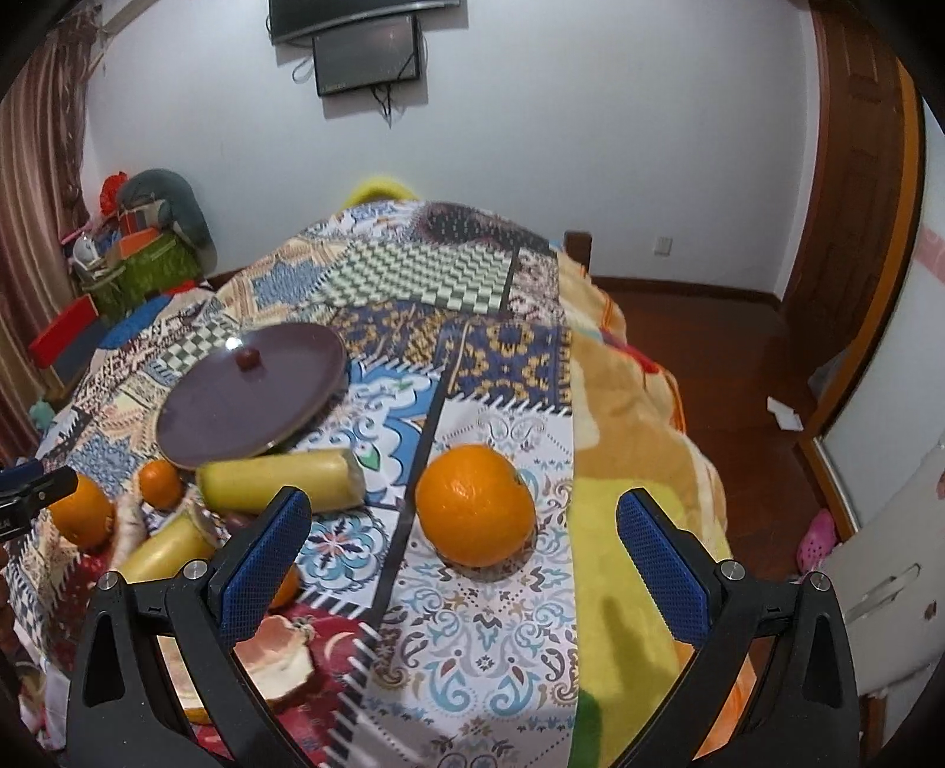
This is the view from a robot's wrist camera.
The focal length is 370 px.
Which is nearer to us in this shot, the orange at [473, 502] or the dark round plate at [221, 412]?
In this photo, of the orange at [473, 502] and the dark round plate at [221, 412], the one closer to the camera is the orange.
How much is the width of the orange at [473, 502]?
Edge to edge, the orange at [473, 502] spans 5.6 cm.
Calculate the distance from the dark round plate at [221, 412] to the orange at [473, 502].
distance from the dark round plate at [221, 412] to the orange at [473, 502] is roughly 25.0 cm
